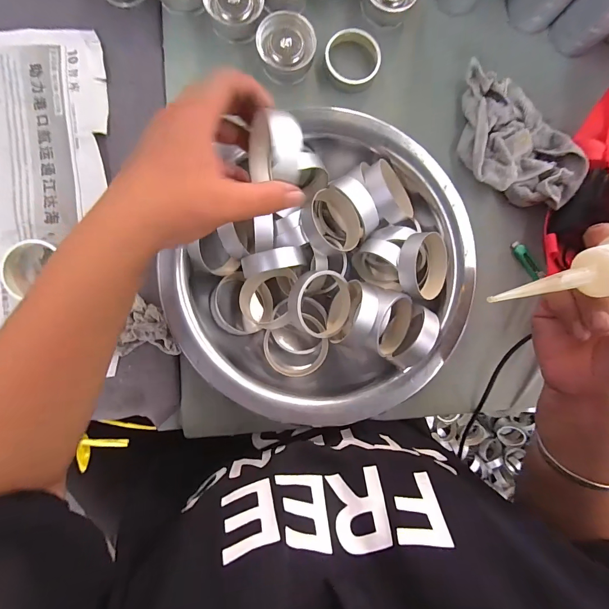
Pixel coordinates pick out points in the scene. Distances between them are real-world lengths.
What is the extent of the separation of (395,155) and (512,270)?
0.685 ft

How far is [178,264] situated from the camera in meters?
0.33

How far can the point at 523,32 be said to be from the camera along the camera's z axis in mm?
425

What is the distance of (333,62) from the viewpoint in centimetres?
39.4

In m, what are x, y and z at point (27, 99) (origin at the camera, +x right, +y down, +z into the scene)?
(-0.297, -0.219, 0.365)

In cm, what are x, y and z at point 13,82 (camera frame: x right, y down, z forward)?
(-31.0, -23.6, 36.3)

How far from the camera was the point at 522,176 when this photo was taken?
0.40m

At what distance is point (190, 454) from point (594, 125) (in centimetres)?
63.6

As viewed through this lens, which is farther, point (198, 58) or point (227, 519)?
point (198, 58)

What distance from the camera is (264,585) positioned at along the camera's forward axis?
20.7 centimetres

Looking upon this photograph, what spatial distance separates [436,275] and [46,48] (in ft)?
1.58

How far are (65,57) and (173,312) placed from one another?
1.001 ft

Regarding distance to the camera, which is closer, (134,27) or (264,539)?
(264,539)

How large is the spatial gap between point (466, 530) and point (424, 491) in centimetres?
3.4

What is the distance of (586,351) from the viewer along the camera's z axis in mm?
241

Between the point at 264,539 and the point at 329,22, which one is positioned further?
the point at 329,22

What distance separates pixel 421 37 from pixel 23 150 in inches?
18.58

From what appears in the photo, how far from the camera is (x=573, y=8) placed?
387mm

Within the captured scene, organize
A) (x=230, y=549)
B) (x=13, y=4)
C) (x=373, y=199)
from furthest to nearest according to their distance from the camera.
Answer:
(x=13, y=4) → (x=373, y=199) → (x=230, y=549)

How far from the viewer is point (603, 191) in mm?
368

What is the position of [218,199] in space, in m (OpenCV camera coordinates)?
(-0.054, -0.066, 0.214)

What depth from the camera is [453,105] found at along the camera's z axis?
0.41m

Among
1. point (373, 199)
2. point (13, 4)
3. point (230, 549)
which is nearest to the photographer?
point (230, 549)
